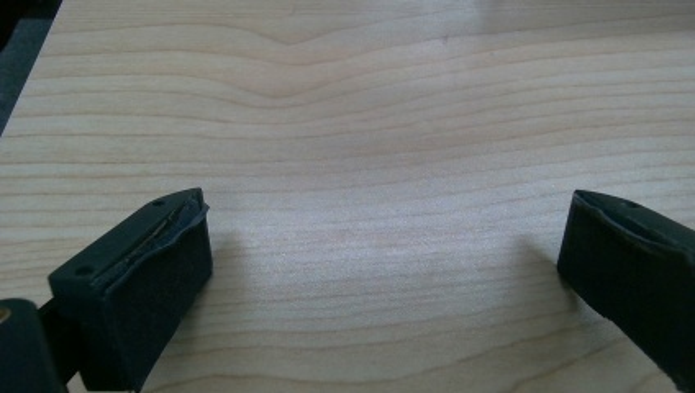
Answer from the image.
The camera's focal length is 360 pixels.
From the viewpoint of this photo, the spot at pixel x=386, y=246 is eleven centimetres away.
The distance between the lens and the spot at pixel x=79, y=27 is sixteen centimetres.
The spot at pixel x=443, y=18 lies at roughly sixteen centimetres from the camera.
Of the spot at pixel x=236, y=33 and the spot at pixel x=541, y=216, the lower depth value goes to the spot at pixel x=541, y=216.
